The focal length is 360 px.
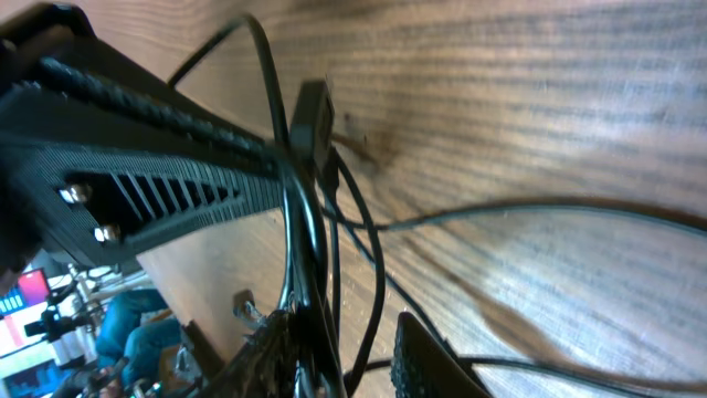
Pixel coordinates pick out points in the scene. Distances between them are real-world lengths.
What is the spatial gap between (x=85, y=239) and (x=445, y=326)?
0.537 feet

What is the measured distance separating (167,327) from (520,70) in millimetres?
1740

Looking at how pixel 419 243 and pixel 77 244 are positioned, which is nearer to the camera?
pixel 77 244

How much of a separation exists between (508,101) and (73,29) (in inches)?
6.53

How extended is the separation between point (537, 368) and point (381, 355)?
102 mm

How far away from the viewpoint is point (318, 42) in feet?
0.66

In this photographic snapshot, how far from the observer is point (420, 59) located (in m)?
0.16

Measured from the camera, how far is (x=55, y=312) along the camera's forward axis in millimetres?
1843

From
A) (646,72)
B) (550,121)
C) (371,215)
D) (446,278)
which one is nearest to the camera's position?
(646,72)

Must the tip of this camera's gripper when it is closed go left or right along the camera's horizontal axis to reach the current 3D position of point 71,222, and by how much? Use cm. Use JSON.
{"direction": "left", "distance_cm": 8.8}

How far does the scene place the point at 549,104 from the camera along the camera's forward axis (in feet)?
0.41

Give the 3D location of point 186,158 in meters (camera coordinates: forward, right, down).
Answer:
(0.106, -0.049, -0.011)

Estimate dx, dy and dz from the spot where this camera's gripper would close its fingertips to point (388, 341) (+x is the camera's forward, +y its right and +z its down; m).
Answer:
(0.129, 0.024, 0.055)

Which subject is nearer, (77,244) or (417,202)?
(77,244)

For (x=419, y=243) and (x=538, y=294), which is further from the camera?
(x=419, y=243)

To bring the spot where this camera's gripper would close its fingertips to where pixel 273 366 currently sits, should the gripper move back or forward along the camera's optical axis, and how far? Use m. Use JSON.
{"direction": "back", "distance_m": 0.027}

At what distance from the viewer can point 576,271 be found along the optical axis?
0.440 feet

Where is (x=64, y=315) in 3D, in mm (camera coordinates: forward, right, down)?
(1841, -1484, 615)

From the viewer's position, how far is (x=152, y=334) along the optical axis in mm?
1495

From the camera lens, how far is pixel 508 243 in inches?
5.94

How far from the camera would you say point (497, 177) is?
0.15 metres

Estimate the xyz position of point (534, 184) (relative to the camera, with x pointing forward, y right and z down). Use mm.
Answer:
(137, 71, -5)

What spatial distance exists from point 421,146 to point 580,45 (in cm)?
7.3

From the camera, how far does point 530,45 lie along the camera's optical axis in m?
0.13

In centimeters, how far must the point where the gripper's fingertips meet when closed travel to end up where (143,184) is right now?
8.0

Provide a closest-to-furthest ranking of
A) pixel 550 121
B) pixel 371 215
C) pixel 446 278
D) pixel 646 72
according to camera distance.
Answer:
pixel 646 72
pixel 550 121
pixel 446 278
pixel 371 215
